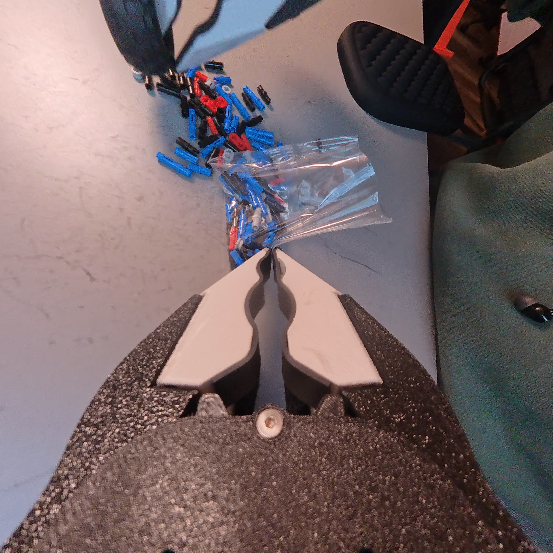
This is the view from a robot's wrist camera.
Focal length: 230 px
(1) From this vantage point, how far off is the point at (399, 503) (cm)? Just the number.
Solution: 4.1
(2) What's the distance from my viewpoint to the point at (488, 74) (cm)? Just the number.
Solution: 121.5
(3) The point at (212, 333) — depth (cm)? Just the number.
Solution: 7.9
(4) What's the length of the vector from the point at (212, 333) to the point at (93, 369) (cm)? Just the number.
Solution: 8.8
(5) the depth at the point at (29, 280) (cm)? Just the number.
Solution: 12.0
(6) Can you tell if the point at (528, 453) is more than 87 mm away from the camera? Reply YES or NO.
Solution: YES
